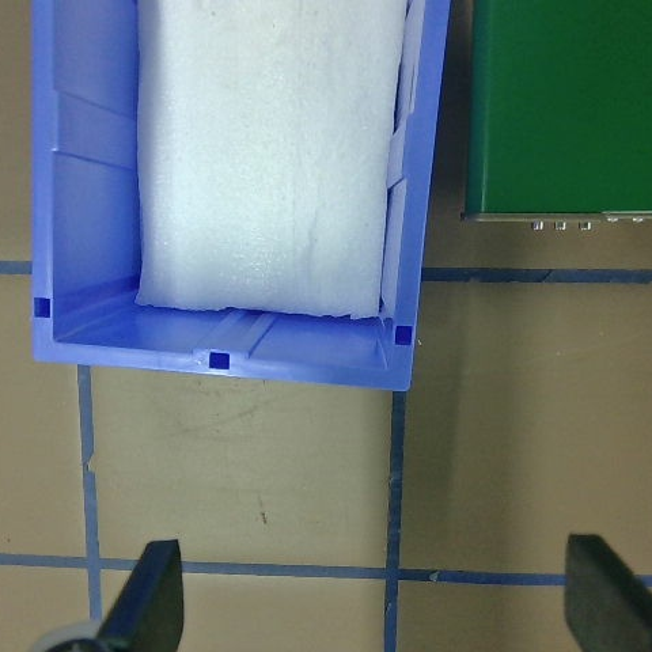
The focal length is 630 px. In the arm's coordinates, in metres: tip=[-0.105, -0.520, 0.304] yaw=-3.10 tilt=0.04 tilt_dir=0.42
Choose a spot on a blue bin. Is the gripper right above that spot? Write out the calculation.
Blue bin: pixel (88, 319)
Going straight down, the gripper lands at: (354, 351)
Error right in the image: about -0.156 m
Error up in the image: about 0.039 m
Image right, in the arm's axes = (cos(yaw), sin(yaw)) = (cos(-3.10), sin(-3.10)) = (-0.999, -0.042)
Image up, in the arm's axes = (-sin(yaw), cos(yaw)) = (0.042, -0.999)
Move = error right * image right + error up * image up = -0.156 * (-0.999, -0.042) + 0.039 * (0.042, -0.999) = (0.157, -0.032) m
New position = tip + move = (-0.105, -0.520) + (0.157, -0.032) = (0.052, -0.552) m
Distance to move = sqrt(0.157^2 + (-0.032)^2) = 0.160 m
Lined up (within 0.02 m)? 0.160 >= 0.02, so no
